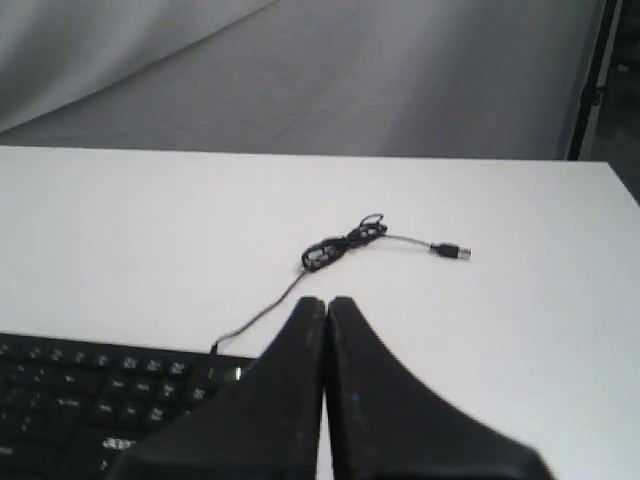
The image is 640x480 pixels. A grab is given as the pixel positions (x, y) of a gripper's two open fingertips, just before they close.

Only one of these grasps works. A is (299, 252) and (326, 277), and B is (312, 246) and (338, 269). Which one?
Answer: B

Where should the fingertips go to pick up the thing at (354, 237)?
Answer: [[317, 236], [362, 263]]

